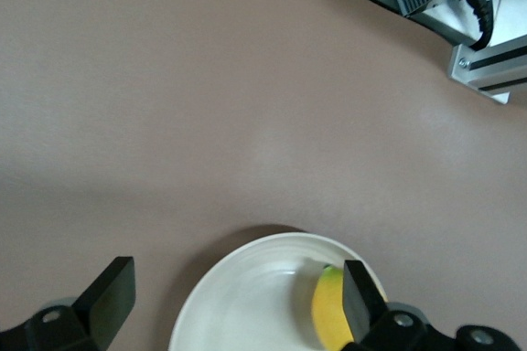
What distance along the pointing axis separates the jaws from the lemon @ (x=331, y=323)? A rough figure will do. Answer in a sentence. Depth-wise, along the approach, the lemon @ (x=331, y=323) lies in front of the fingers by 0.11 meters.
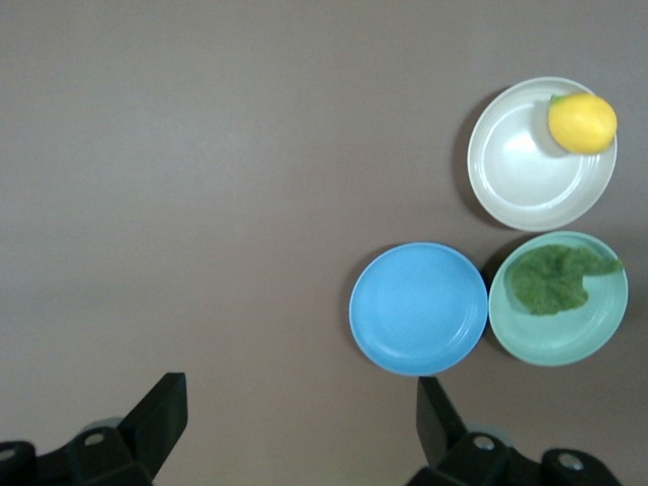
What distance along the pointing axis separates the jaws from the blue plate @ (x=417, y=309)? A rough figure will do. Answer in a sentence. Depth-wise, along the approach, the blue plate @ (x=417, y=309) lies in front of the fingers by 0.41 meters.
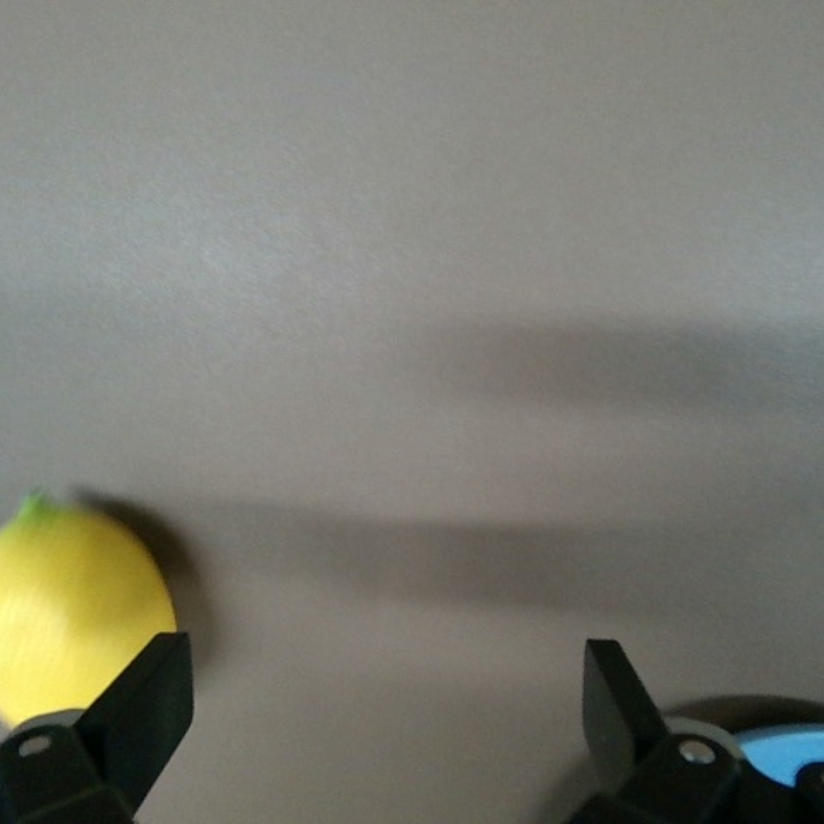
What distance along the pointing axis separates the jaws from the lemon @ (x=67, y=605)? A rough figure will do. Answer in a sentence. Depth-wise, along the approach, the lemon @ (x=67, y=605) lies in front of the fingers by 0.02 meters.
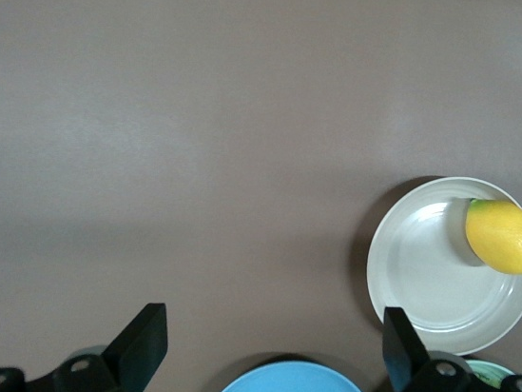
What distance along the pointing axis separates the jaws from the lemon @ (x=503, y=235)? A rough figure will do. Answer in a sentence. Depth-wise, along the approach, the lemon @ (x=503, y=235) lies in front of the fingers by 0.20 meters.
